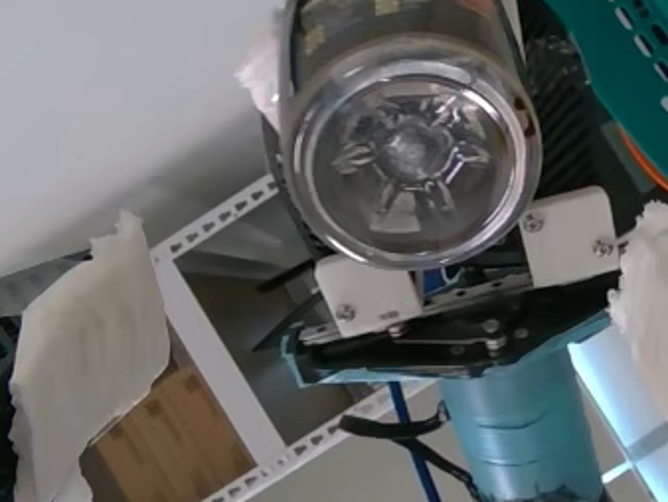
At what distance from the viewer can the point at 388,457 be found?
2.54 m

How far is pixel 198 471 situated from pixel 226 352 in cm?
22.2

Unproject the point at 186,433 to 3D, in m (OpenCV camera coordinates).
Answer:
(-0.243, 0.307, 1.337)

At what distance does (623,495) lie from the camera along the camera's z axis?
91.65 inches

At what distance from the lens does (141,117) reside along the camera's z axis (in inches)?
42.03

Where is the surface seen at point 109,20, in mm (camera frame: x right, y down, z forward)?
(-226, -235, 834)

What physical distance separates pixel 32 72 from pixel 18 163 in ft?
0.65

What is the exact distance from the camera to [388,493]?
2542 mm

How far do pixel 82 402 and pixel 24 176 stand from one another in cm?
103.6

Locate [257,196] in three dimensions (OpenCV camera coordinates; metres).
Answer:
(-0.115, -0.084, 1.244)

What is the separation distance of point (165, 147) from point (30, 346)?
3.737 feet

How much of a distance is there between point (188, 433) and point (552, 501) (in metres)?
1.07

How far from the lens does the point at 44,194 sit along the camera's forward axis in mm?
1135

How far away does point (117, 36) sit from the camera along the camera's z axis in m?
0.86

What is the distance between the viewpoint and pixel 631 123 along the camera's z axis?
2.429 feet

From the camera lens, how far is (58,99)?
92.5 cm

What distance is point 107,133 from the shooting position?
1.06 m

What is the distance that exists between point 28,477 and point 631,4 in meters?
0.78
